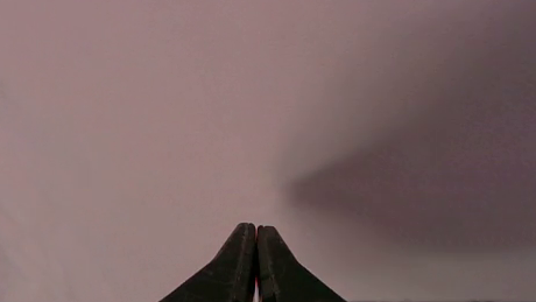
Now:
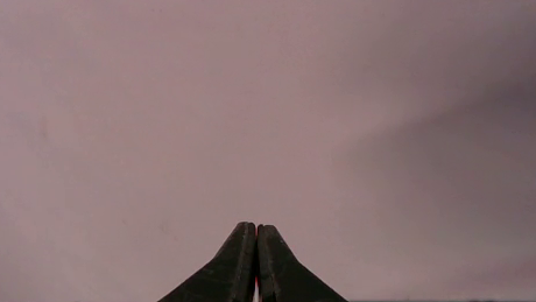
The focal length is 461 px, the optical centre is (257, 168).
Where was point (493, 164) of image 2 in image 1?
[295, 126]
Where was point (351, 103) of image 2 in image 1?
[140, 67]
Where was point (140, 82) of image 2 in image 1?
out of view
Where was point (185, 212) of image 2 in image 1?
[29, 204]
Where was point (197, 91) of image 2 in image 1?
[0, 68]
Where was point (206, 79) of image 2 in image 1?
[4, 54]
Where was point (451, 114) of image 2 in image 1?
[240, 70]
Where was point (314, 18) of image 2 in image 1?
out of view
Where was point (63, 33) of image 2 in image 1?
out of view
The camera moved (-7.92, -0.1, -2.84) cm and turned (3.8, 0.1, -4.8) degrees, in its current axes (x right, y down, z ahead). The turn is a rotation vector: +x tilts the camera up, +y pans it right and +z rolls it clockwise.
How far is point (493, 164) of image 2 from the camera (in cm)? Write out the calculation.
In image 1: (295, 126)
Lens distortion: small
Corrected for the turn = (295, 126) rotated by (-3.8, -0.1, 4.8) degrees = (296, 160)
Parallax in x = 296 - 493 = -197 px
Pixels from centre = 296 - 257 = 39 px
Depth = (focal length * move right - pixels from centre * move ahead) / parallax = (461 * (-7.92) - 39 * (-2.84)) / (-197) = (-3651.12 - (-110.76)) / (-197) = -3540.36 / (-197) = 18.0 cm
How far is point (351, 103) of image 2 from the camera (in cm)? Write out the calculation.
In image 1: (140, 67)
Lens distortion: small
Corrected for the turn = (140, 67) rotated by (-3.8, -0.1, 4.8) degrees = (148, 89)
Parallax in x = 148 - 351 = -203 px
Pixels from centre = 148 - 257 = -109 px
Depth = (focal length * move right - pixels from centre * move ahead) / parallax = (461 * (-7.92) - (-109) * (-2.84)) / (-203) = (-3651.12 - 309.56) / (-203) = -3960.68 / (-203) = 19.5 cm
